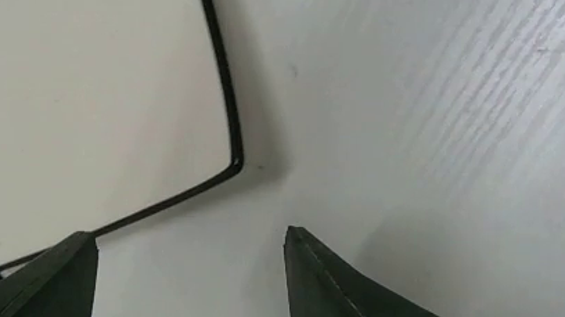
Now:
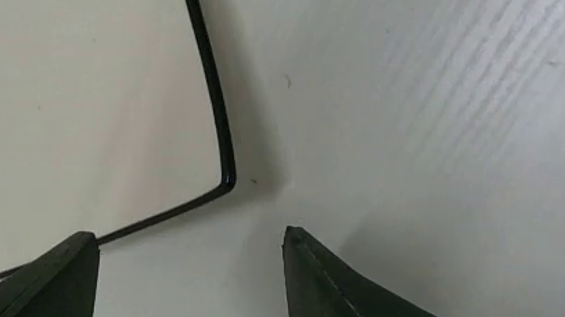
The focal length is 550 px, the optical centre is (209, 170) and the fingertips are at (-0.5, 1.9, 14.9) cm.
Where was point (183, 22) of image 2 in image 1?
[196, 17]
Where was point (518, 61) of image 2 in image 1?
[510, 49]
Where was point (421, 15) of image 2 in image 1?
[420, 8]
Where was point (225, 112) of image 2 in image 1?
[234, 101]
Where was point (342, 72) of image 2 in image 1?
[346, 62]
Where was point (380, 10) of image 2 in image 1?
[381, 4]
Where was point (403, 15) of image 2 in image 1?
[403, 8]
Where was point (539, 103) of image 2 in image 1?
[529, 87]
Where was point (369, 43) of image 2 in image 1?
[371, 35]
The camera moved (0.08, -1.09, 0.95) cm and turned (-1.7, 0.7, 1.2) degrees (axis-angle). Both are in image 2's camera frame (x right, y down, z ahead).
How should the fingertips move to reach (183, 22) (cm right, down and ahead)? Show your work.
In image 1: (196, 17)
Lens distortion: small
Without the rotation = (196, 17) rotated by (1.7, -0.7, -1.2) degrees = (186, 0)
Shift in y = 0 - 22 = -22 px
Pixels from centre = 0 - 170 = -170 px
Depth = (focal length * move down - pixels from centre * move ahead) / shift = (550 * (-1.09) - (-170) * 0.95) / (-22) = (-599.5 - (-161.5)) / (-22) = -438 / (-22) = 19.9 cm
Right of the camera = (x - centre x) * depth / focal length = (183 - 209) * 19.9 / 550 = -0.9 cm
Down from the camera = (y - centre y) * depth / focal length = (22 - 170) * 19.9 / 550 = -5.4 cm
From the fingertips = (right, down, depth) - fingertips = (-0.9, -5.4, 19.9) - (-0.5, 1.9, 14.9) = (-0.4, -7.3, 5.0) cm
If I closed now, would that point be between the fingertips? no
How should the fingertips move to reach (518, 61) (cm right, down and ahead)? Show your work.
In image 1: (510, 49)
Lens distortion: small
Without the rotation = (510, 49) rotated by (1.7, -0.7, -1.2) degrees = (501, 26)
Shift in y = 26 - 61 = -35 px
Pixels from centre = 26 - 170 = -144 px
Depth = (focal length * move down - pixels from centre * move ahead) / shift = (550 * (-1.09) - (-144) * 0.95) / (-35) = (-599.5 - (-136.8)) / (-35) = -462.7 / (-35) = 13.2 cm
Right of the camera = (x - centre x) * depth / focal length = (518 - 209) * 13.2 / 550 = 7.4 cm
Down from the camera = (y - centre y) * depth / focal length = (61 - 170) * 13.2 / 550 = -2.6 cm
From the fingertips = (right, down, depth) - fingertips = (7.4, -2.6, 13.2) - (-0.5, 1.9, 14.9) = (7.9, -4.5, -1.7) cm
If I closed now, would that point be between the fingertips? no
